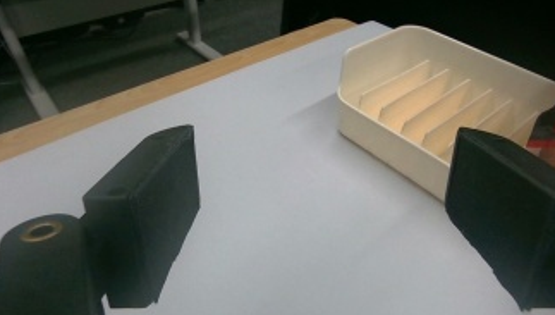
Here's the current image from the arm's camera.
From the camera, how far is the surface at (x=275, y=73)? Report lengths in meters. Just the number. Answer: 0.532
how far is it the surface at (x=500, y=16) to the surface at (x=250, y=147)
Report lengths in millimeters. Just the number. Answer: 830
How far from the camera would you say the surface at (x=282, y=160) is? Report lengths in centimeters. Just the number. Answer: 39.5
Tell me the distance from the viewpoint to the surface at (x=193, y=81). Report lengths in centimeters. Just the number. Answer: 53.1
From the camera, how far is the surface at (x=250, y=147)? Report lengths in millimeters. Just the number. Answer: 410
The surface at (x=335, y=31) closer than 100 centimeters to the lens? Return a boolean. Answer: True
